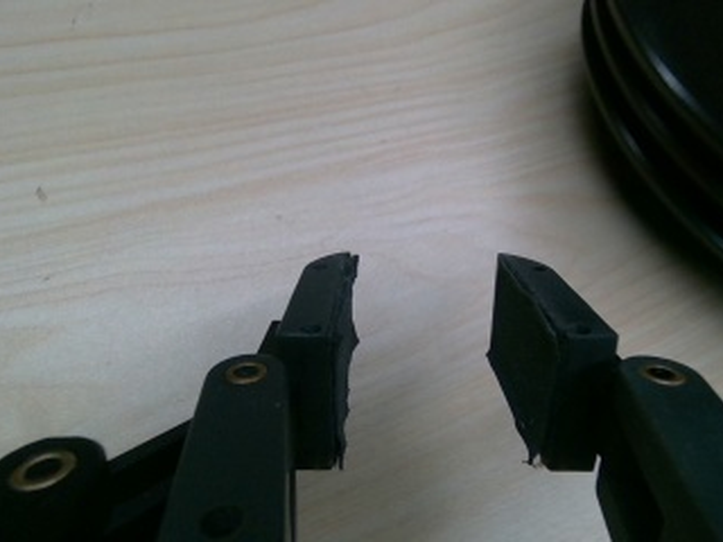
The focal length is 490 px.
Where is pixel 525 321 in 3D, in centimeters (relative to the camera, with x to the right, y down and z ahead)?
(2.9, 0.9, 8.6)

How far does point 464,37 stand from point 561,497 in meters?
0.177

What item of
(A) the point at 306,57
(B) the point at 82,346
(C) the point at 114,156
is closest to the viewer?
(B) the point at 82,346

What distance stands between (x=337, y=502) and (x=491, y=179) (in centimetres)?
11.4

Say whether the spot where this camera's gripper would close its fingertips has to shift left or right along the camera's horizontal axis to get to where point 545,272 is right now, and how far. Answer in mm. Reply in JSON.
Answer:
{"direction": "right", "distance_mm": 21}

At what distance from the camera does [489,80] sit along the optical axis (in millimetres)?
193

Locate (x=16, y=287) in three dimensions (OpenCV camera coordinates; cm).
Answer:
(-9.4, 0.5, 13.8)

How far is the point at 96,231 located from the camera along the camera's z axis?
14.8 cm

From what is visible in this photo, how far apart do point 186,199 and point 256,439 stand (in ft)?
0.370

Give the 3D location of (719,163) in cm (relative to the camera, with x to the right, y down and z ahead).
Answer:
(9.7, -2.9, 12.7)

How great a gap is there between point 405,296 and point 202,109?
9.7 centimetres

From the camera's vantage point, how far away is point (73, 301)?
137 millimetres

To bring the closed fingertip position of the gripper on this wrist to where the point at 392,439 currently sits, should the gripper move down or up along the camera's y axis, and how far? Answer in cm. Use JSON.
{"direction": "down", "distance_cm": 3.6}

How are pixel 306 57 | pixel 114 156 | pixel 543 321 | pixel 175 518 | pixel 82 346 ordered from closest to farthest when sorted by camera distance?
pixel 175 518
pixel 543 321
pixel 82 346
pixel 114 156
pixel 306 57

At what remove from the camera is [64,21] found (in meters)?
0.185

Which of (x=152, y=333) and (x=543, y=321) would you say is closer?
(x=543, y=321)

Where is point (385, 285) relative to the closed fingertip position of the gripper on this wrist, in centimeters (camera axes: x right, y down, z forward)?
(-0.8, -0.3, 3.5)

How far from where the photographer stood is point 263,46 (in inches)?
7.48

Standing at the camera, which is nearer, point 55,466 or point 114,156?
point 55,466

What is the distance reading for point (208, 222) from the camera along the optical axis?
15.2cm

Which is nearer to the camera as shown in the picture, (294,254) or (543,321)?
(543,321)

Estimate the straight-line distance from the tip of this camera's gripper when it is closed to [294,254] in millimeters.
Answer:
53

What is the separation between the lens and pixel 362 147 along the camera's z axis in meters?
0.171

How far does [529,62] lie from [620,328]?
118 millimetres

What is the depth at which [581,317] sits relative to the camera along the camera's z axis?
0.077 meters

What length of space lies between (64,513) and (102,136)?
0.463 feet

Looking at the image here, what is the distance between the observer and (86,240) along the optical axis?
0.479 feet
